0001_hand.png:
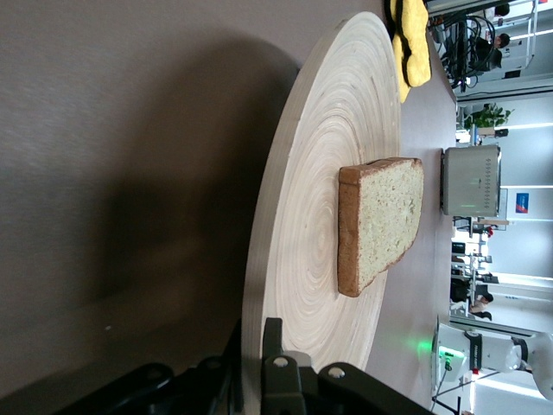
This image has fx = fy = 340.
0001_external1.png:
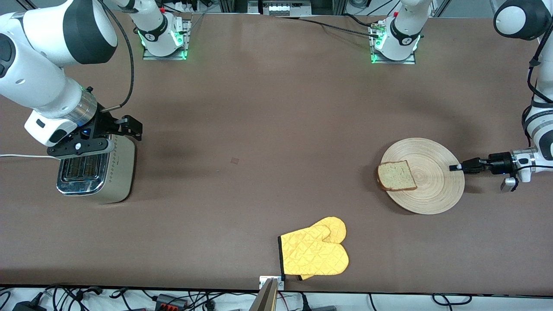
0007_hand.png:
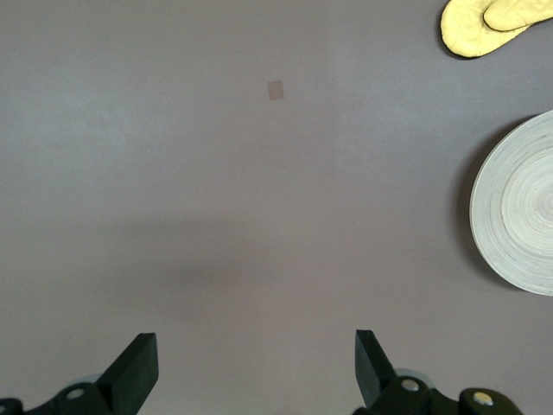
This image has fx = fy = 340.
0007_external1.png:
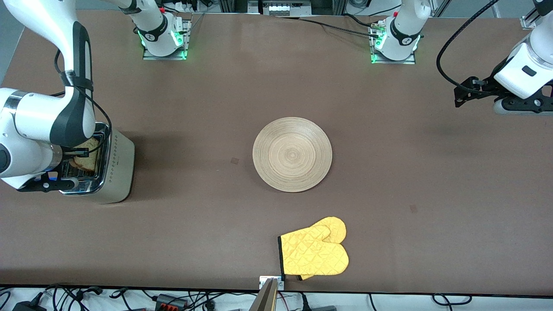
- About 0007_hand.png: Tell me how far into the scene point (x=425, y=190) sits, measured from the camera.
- 55.7 cm.
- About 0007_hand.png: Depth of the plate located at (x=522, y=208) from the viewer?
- It's roughly 53.8 cm from the lens.
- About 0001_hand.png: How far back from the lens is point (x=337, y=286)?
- Maybe 28.6 cm.
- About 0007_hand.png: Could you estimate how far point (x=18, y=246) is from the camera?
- Somewhere near 61.9 cm.
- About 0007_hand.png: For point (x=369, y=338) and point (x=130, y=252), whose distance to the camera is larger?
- Point (x=130, y=252), I'd say.
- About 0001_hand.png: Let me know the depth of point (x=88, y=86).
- 12.3 cm.
